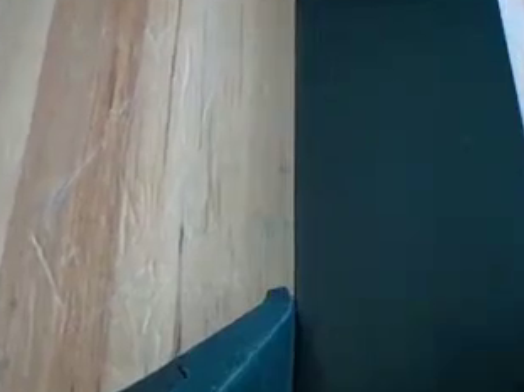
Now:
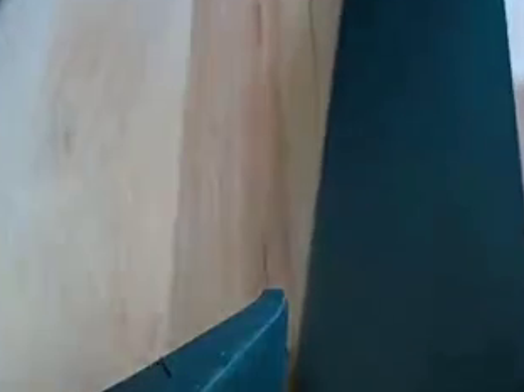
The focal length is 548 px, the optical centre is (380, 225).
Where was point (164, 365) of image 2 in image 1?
on the gripper
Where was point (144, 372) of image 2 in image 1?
on the gripper
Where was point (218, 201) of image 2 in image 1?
[27, 240]
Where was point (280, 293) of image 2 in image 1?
on the gripper
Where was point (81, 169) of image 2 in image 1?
out of view
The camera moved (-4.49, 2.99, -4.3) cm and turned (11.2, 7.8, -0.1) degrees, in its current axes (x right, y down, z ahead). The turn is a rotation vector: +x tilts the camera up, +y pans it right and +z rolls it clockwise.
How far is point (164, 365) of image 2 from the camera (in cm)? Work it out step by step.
Match in image 1: it moves with the camera, so can't triangulate
Depth ≈ 7.2 cm
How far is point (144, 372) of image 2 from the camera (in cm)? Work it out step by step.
Match in image 1: it moves with the camera, so can't triangulate
Depth ≈ 7.0 cm
